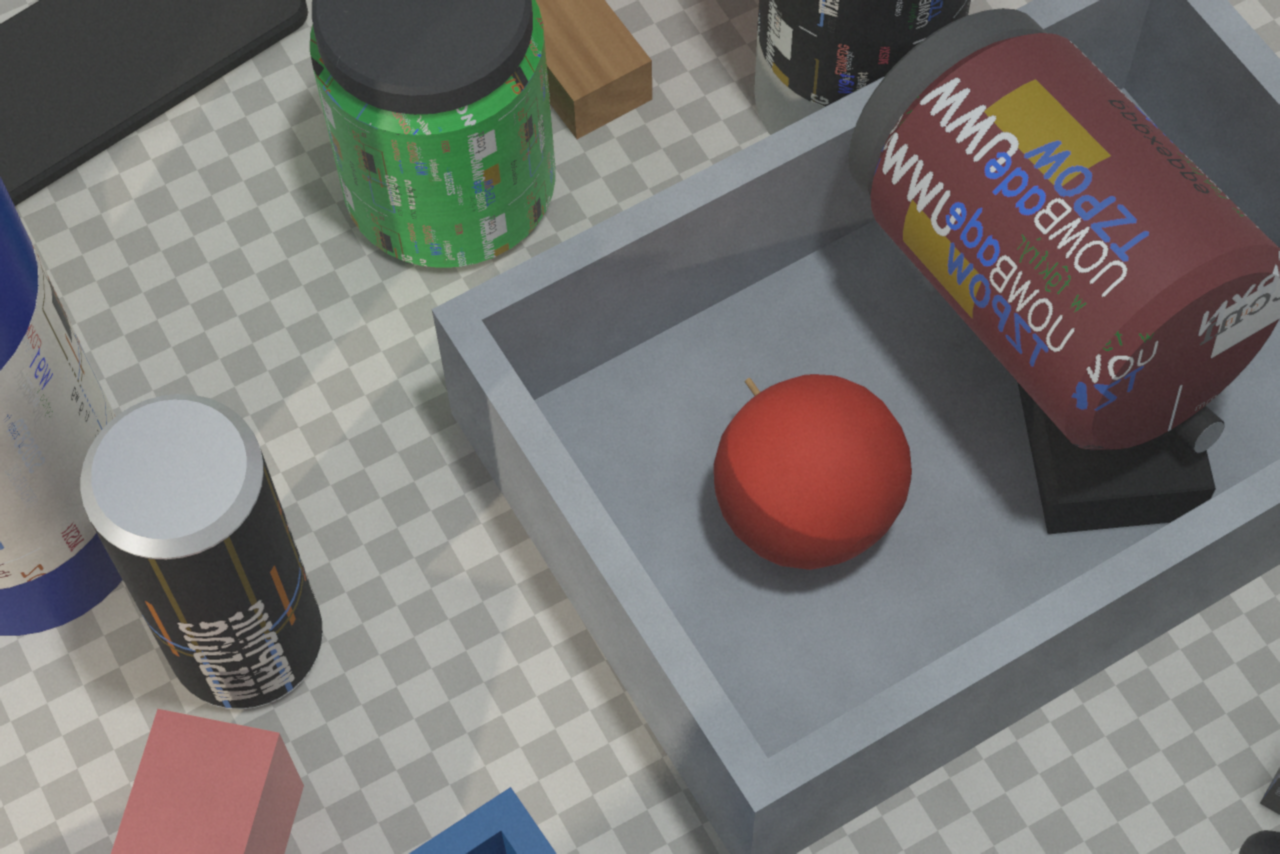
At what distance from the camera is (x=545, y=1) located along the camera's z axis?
0.866m

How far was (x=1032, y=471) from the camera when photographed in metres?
0.797

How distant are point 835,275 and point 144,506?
0.293m

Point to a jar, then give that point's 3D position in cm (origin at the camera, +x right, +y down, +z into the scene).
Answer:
(1065, 228), at (13.1, -6.1, 69.6)

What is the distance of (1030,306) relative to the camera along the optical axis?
70.3 cm

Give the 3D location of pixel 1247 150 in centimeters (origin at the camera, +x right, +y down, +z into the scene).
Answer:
(21.8, -9.9, 81.3)

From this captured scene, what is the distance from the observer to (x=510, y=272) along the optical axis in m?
0.754

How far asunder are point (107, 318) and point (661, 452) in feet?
0.694

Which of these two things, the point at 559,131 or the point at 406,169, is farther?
the point at 559,131

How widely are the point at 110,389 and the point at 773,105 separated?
26.5 cm

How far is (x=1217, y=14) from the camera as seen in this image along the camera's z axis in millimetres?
797

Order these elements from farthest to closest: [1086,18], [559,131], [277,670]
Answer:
[559,131]
[1086,18]
[277,670]

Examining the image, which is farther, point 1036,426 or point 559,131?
point 559,131

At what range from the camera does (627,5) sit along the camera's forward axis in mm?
896

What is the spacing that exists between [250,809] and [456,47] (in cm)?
25.6

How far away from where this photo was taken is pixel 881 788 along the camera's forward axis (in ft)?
2.396

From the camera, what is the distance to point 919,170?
0.730 meters

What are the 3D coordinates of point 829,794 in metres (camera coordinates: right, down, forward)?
(0.058, 0.113, 0.700)
